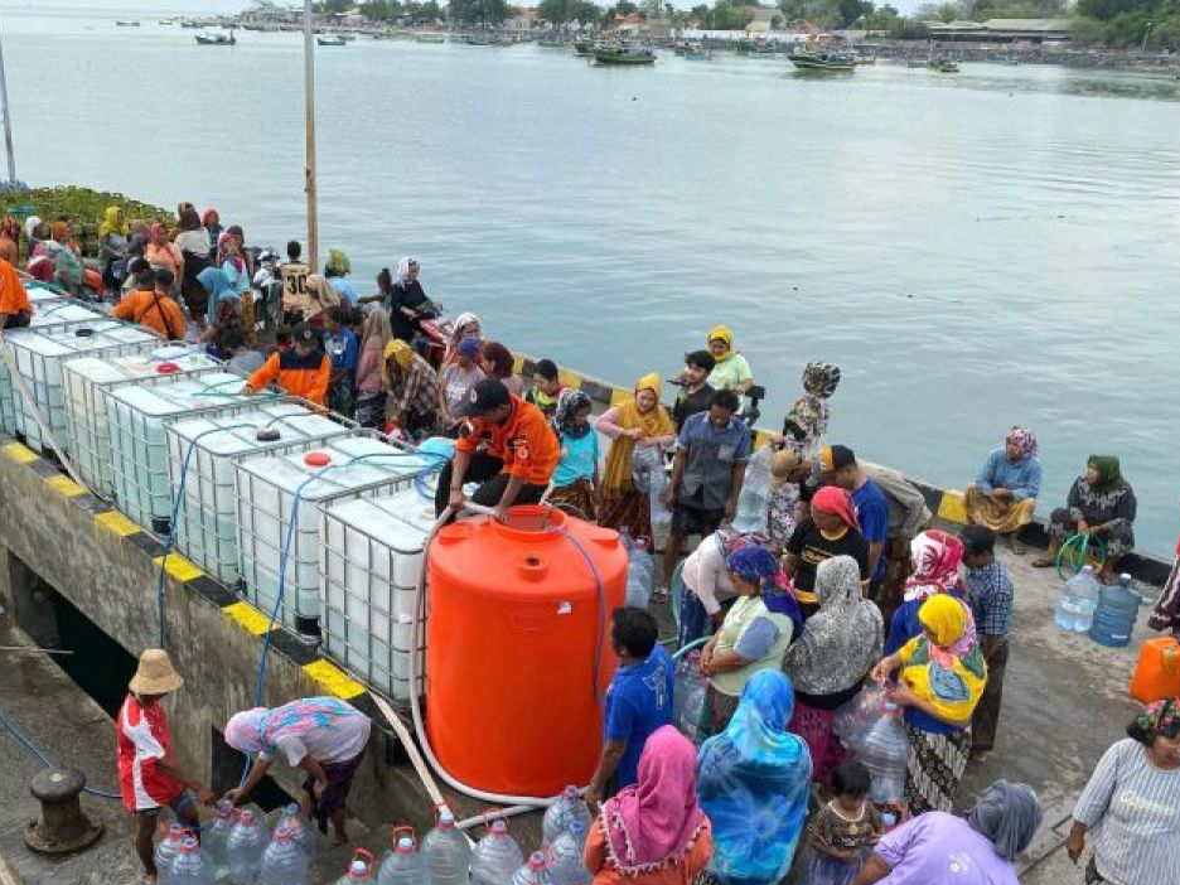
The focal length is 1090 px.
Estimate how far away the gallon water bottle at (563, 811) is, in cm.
560.2
